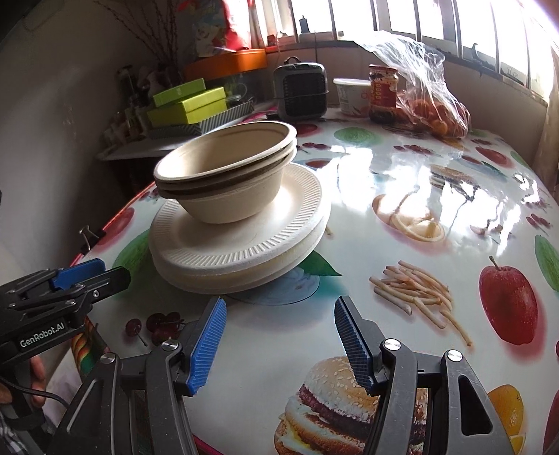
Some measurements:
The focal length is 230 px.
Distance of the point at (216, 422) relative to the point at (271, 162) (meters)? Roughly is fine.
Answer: 0.17
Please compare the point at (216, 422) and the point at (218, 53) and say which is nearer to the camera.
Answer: point at (216, 422)
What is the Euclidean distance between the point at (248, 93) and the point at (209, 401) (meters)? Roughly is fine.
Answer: 0.83
